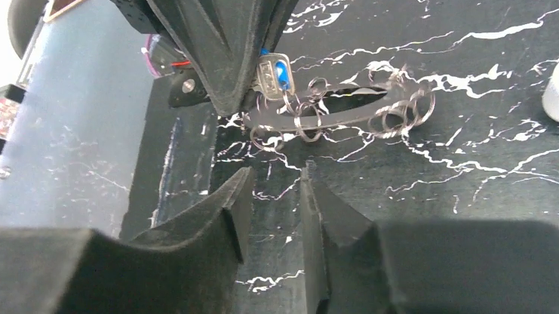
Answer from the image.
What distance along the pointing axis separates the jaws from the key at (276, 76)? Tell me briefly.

Roughly 0.049 metres.

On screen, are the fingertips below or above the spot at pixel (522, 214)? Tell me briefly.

In the frame, the fingertips are above the spot at pixel (522, 214).

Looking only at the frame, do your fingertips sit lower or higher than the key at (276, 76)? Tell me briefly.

The fingertips are lower in the frame.

